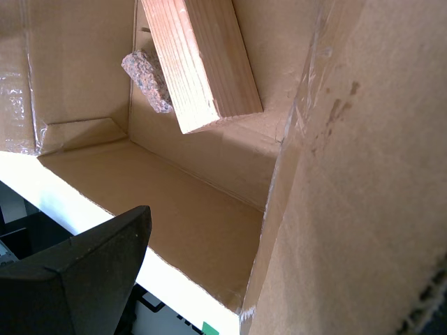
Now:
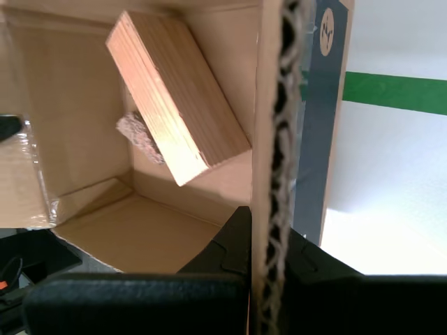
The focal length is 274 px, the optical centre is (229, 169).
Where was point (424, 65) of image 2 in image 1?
out of view
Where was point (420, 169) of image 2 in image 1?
out of view
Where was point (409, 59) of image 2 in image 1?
out of view
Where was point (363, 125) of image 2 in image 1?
out of view
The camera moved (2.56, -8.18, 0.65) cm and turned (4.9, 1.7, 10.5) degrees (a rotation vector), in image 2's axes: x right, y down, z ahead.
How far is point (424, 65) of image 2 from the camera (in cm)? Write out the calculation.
In image 1: out of view, so can't triangulate
Depth: about 13.5 cm
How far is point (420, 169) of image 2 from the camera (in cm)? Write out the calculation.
In image 1: out of view, so can't triangulate
Depth: about 15.1 cm
